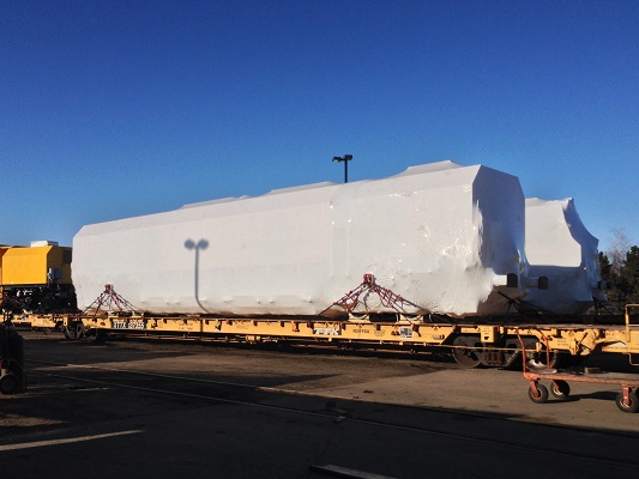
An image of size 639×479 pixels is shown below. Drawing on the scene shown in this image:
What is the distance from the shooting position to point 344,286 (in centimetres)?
1470

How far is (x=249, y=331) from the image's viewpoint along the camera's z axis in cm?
1673

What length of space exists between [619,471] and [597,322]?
33.8ft

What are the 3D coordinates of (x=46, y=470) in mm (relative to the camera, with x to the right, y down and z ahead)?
(-2505, 2115, 5774)

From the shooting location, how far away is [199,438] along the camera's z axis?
7.13 metres

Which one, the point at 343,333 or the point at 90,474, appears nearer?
the point at 90,474

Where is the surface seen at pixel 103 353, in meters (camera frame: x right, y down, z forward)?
(-6.09, 3.23, 17.78)

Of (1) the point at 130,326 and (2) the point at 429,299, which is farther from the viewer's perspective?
(1) the point at 130,326

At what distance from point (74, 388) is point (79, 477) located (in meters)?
5.70

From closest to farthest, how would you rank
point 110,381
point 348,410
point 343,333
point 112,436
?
point 112,436 < point 348,410 < point 110,381 < point 343,333

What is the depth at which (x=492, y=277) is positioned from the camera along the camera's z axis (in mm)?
12877

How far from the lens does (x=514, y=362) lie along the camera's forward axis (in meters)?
12.8

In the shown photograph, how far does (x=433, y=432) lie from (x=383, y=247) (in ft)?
22.8

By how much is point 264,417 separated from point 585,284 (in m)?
11.2

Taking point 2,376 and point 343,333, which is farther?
point 343,333

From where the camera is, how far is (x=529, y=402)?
9431mm

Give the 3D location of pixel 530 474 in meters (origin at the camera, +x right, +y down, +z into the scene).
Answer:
(1.90, 2.12, 5.68)

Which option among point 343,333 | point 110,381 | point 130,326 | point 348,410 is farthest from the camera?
point 130,326

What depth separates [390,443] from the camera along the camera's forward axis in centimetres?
690

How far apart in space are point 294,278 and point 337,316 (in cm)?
141

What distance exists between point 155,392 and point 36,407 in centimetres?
199

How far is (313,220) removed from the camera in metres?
15.3

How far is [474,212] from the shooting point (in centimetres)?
1280
